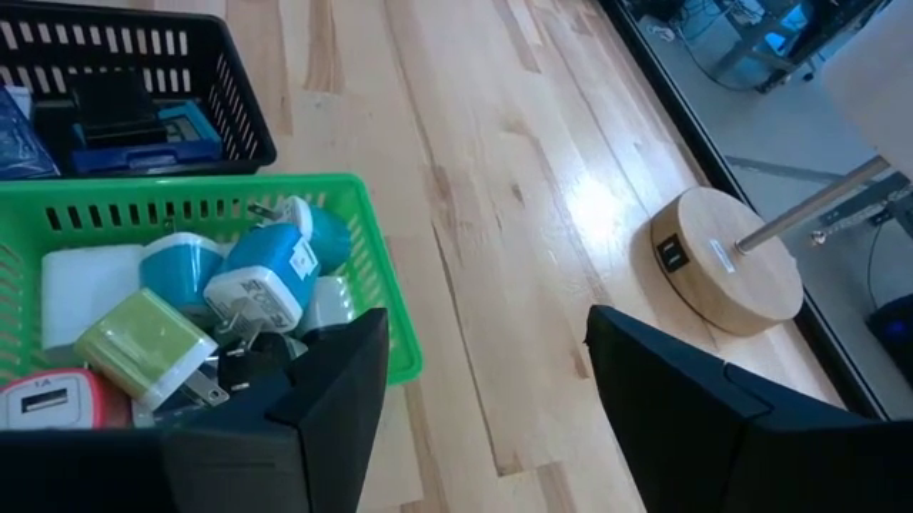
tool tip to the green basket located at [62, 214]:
19 cm
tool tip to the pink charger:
15 cm
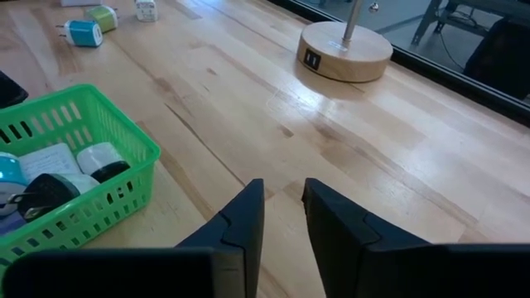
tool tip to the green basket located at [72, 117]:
21 cm
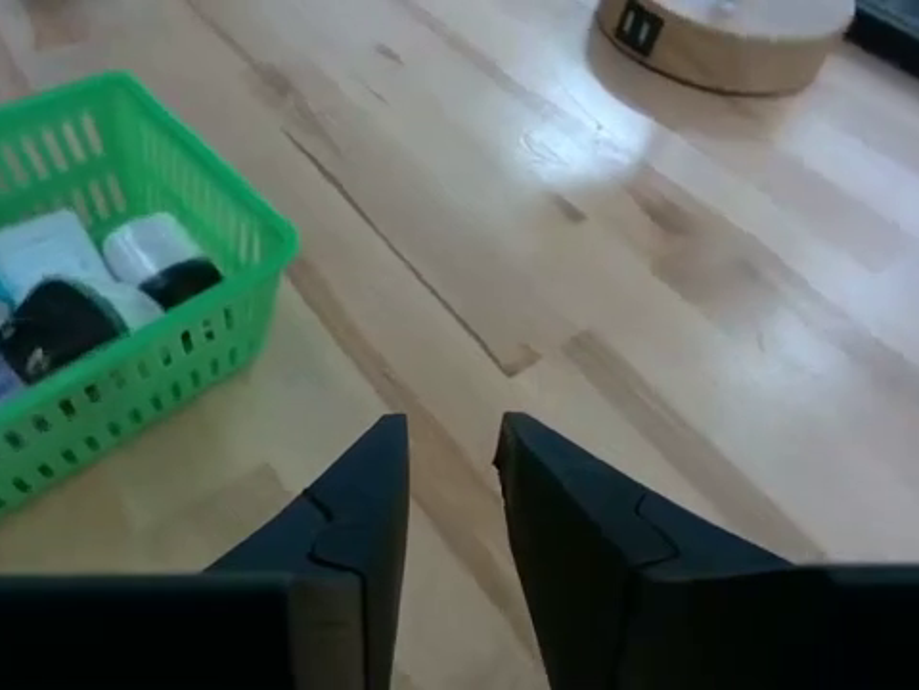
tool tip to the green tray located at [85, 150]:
20 cm
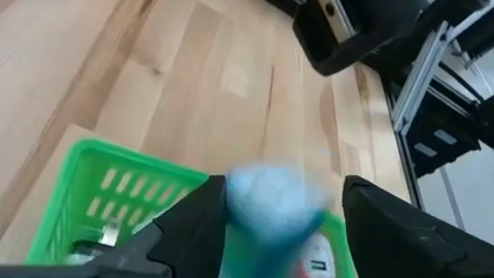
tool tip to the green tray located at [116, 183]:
9 cm
